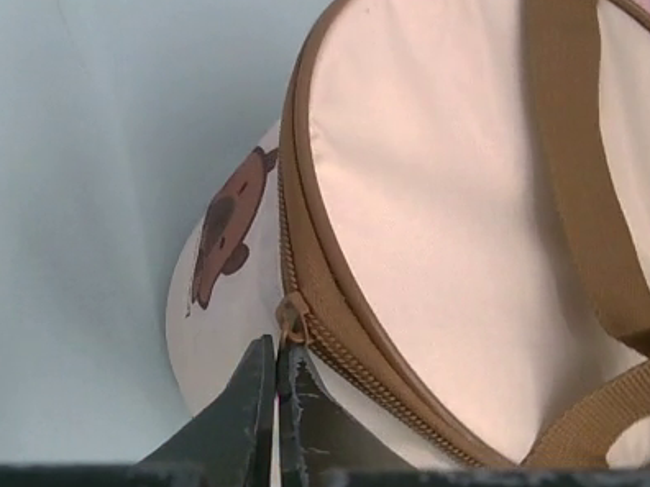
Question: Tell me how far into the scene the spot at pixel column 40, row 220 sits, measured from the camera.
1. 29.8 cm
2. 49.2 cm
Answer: 1. 29.8 cm

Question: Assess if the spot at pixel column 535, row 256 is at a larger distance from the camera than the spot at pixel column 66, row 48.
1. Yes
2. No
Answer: 2. No

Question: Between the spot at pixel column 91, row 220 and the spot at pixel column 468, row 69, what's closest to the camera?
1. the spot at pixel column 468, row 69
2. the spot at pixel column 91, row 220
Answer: 1. the spot at pixel column 468, row 69

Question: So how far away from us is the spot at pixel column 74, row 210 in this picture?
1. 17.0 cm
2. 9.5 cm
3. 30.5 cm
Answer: 3. 30.5 cm

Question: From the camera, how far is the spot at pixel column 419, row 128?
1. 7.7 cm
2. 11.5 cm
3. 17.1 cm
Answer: 3. 17.1 cm

